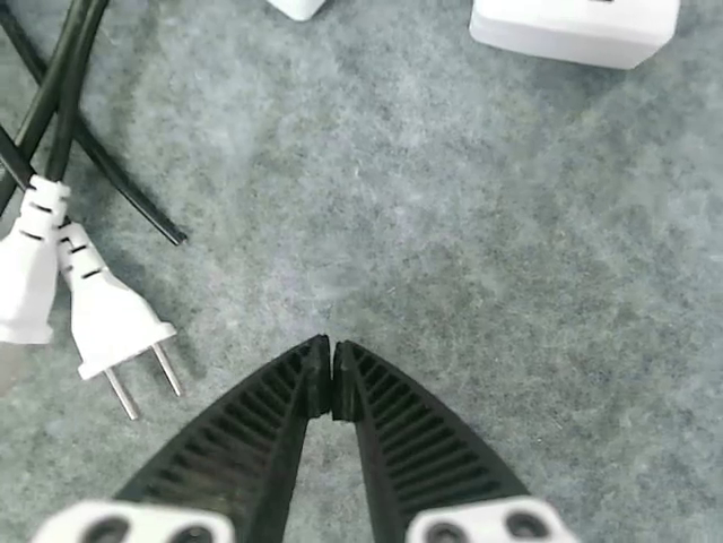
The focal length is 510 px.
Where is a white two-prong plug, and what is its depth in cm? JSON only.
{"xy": [113, 327], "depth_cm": 13.1}
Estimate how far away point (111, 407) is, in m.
0.143
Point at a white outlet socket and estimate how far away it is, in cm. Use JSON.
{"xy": [577, 29], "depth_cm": 12.9}
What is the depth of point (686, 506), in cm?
16.1
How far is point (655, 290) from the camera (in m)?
0.156
